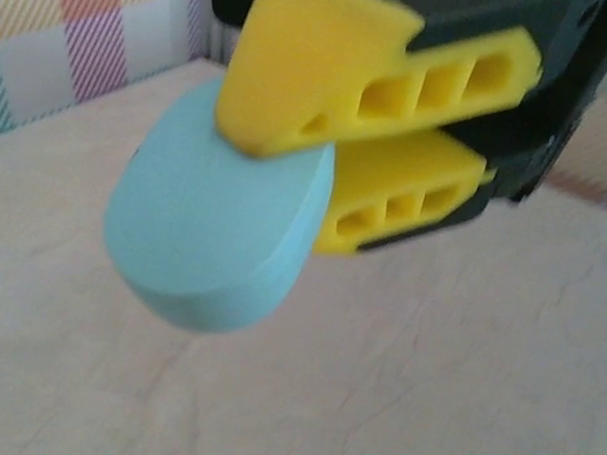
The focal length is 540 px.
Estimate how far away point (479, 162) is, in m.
0.135
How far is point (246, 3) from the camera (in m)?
0.188
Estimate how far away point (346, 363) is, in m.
0.366
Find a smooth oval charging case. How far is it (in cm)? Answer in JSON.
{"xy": [203, 237], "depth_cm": 10.2}
